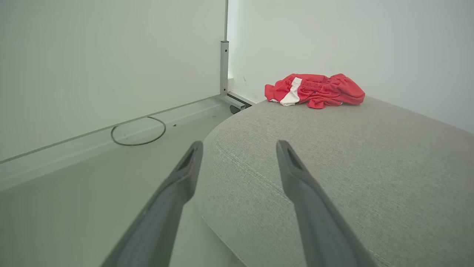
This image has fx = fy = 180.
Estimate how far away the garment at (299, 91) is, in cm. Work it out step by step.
Physical span: about 22.9 cm
Endpoints: (264, 91), (363, 91)
Span in the image = 363 - 264 = 99 px
Depth = focal length * physical span / span in the image = 180 * 22.9 / 99 = 41.6 cm
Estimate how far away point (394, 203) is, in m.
0.225
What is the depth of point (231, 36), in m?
0.960
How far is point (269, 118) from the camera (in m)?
0.374
